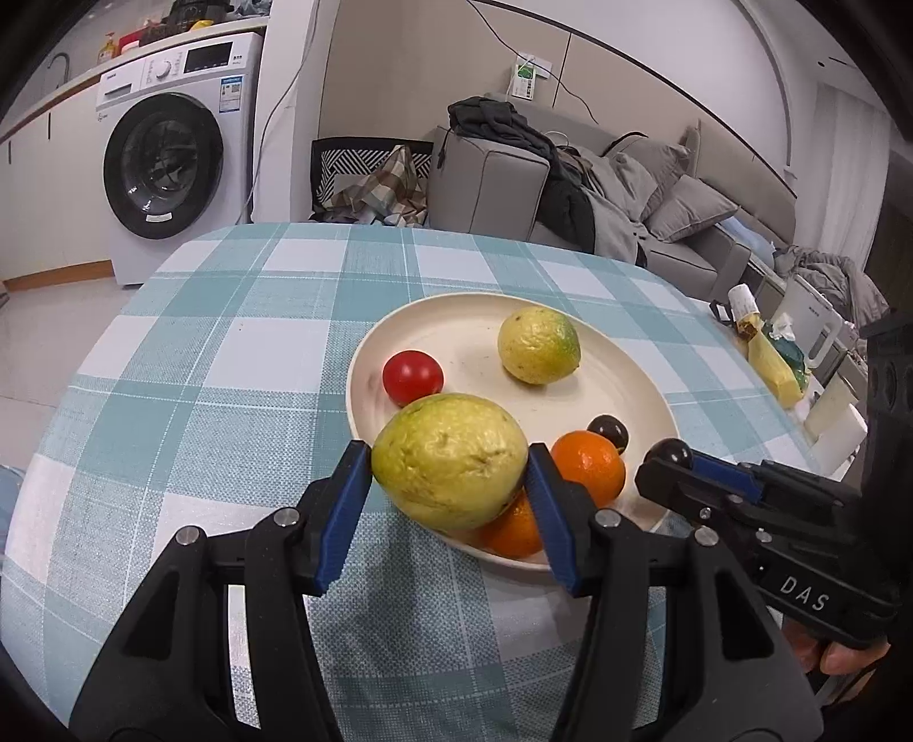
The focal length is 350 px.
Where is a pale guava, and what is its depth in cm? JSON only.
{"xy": [448, 459], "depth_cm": 9.8}
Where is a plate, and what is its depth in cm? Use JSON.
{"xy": [455, 328], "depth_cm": 24.8}
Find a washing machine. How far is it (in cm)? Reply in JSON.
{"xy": [182, 194], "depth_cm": 79.1}
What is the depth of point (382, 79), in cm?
115.4
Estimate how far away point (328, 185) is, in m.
1.384
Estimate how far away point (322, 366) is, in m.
0.210
